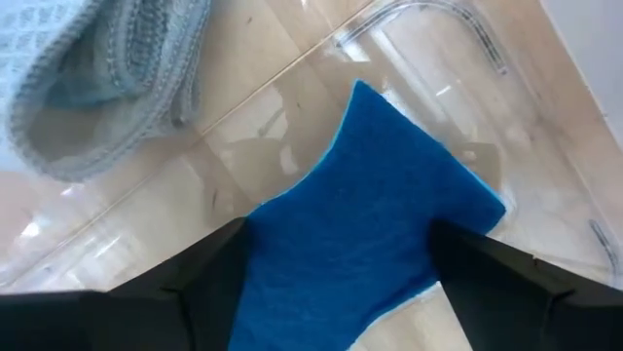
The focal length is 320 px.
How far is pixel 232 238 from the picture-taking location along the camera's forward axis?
0.086 meters

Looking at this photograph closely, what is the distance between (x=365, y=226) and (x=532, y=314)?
0.164 ft

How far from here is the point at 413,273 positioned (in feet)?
0.354

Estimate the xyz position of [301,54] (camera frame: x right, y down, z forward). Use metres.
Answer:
(-0.004, -0.039, 0.100)

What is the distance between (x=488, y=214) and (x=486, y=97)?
0.037 metres

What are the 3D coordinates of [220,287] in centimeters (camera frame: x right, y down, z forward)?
(-2.3, 2.8, 7.9)

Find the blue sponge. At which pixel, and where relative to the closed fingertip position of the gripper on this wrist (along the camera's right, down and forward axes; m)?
(365, 224), offset (0.007, -0.003, -0.006)

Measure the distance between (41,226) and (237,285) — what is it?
0.285 ft

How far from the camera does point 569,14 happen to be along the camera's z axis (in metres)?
0.091

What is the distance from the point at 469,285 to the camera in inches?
3.31

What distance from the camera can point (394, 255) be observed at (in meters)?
0.106

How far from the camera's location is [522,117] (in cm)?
10.0

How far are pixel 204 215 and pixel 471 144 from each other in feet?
0.312

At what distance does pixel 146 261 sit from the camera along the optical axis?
0.389ft

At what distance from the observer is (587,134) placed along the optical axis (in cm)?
9.9

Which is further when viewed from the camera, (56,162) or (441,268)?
(441,268)

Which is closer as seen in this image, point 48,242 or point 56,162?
point 56,162

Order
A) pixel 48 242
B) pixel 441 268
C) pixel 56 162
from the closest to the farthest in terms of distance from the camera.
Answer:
pixel 56 162
pixel 441 268
pixel 48 242
